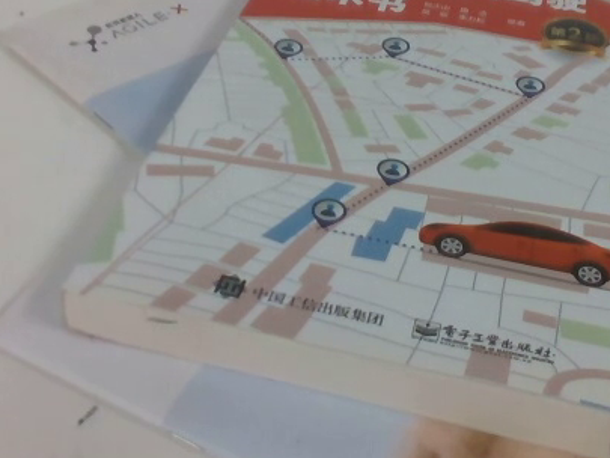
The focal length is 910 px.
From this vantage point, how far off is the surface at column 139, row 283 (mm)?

270 mm

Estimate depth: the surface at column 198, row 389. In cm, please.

25.9 cm

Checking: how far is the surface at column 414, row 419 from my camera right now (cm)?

24.7 cm

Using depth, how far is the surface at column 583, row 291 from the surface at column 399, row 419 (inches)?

2.6 in

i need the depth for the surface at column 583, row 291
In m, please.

0.263 m

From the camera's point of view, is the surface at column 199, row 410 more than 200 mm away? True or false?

true

